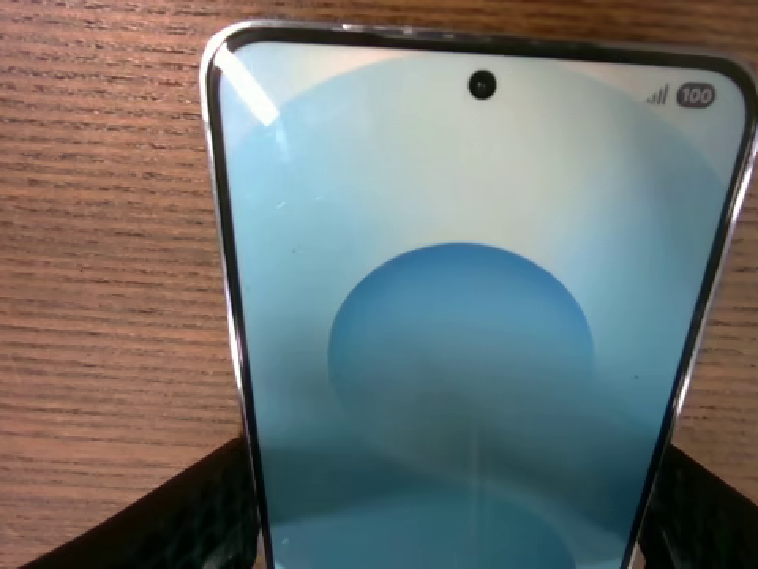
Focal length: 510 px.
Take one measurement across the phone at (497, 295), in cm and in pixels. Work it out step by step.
Actual size ≈ 7.0 cm
Opposite edges: (228, 295), (711, 295)
Apparent size = 711 - 228 = 483 px
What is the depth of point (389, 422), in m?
0.080
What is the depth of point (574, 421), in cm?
8.1
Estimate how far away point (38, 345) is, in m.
0.089
